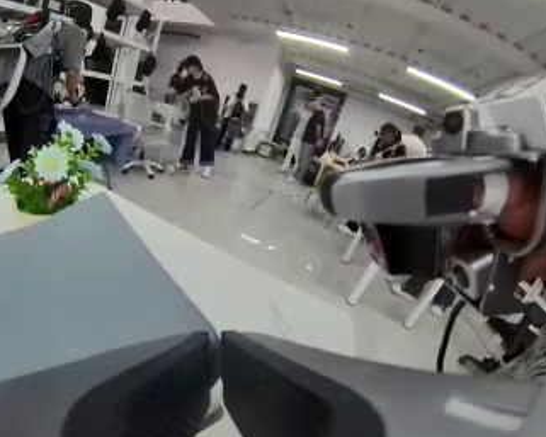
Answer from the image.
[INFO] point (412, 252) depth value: 18.0 cm
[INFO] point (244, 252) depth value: 204.9 cm
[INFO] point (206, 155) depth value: 342.0 cm
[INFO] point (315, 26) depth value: 405.6 cm
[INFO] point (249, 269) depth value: 44.5 cm
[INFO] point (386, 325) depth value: 183.5 cm
